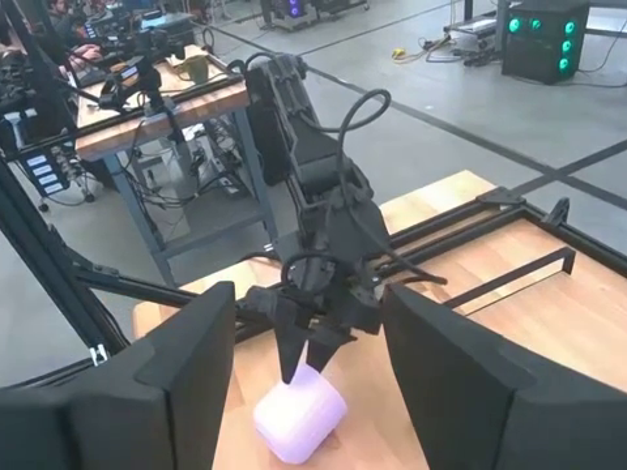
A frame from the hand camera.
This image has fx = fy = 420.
viewer distance to the spot at 342,405	50.8 cm
measured depth of the spot at 446,266	72.7 cm
far object the spot at 13,195 vs the spot at 588,161	the spot at 588,161
closer one (the spot at 111,410, the spot at 336,276)	the spot at 111,410
